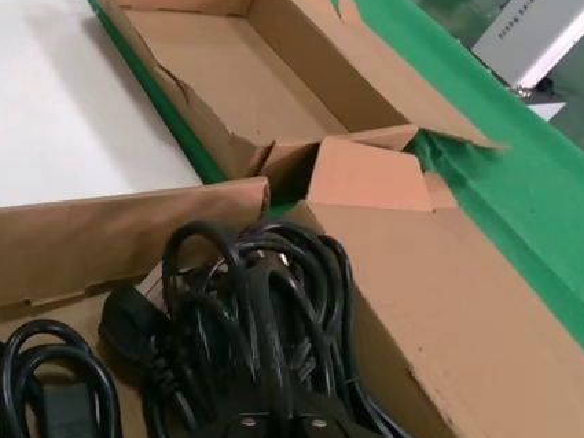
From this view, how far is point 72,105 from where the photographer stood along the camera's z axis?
376 millimetres

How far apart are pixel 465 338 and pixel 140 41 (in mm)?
311

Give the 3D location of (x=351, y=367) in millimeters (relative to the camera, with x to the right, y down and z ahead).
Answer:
(30, 76, 285)

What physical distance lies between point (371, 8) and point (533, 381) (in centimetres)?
59.8

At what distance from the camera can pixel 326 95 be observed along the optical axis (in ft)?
1.747

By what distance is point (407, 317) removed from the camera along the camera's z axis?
1.129 feet

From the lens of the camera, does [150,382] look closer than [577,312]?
Yes

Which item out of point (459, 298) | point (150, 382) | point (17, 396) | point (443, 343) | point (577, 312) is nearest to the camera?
point (17, 396)

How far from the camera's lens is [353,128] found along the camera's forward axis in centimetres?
51.9

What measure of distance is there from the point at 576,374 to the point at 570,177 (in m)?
0.345

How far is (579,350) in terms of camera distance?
44.7 cm

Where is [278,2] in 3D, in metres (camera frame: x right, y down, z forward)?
(-0.015, -0.226, 0.551)

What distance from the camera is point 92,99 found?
1.280 ft

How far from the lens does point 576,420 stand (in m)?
0.383

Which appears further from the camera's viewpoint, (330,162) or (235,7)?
(235,7)

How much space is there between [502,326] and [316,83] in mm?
279

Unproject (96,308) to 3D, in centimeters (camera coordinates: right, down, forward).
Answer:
(-10.5, 4.8, 28.2)

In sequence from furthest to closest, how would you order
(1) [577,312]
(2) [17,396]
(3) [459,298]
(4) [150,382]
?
(1) [577,312] > (3) [459,298] > (4) [150,382] > (2) [17,396]

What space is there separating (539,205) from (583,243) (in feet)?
0.186

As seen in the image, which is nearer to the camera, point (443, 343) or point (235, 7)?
point (443, 343)

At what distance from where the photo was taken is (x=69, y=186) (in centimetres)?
33.1

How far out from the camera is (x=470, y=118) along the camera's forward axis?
2.254ft

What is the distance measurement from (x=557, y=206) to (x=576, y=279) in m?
0.115
